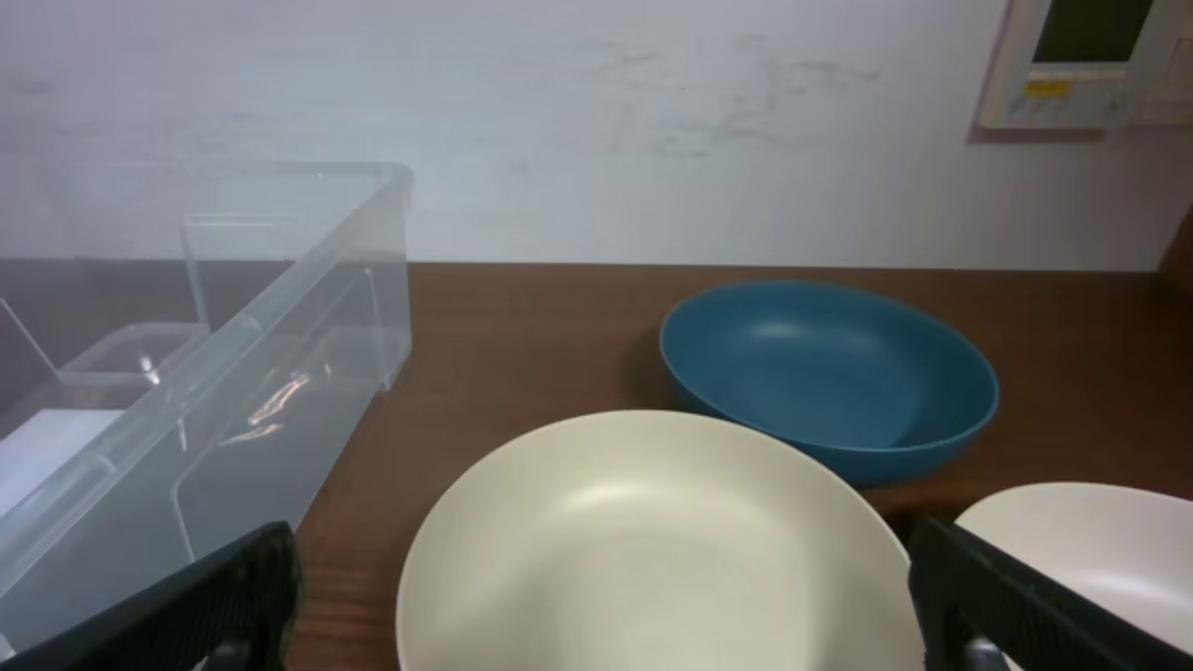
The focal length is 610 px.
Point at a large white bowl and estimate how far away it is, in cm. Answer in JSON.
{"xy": [647, 543], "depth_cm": 30.3}
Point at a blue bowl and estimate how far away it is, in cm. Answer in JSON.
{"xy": [813, 362], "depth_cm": 45.4}
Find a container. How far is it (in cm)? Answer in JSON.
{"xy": [205, 297], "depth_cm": 48.5}
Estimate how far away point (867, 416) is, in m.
0.400
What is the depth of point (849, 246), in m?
0.605
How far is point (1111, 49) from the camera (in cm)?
49.8
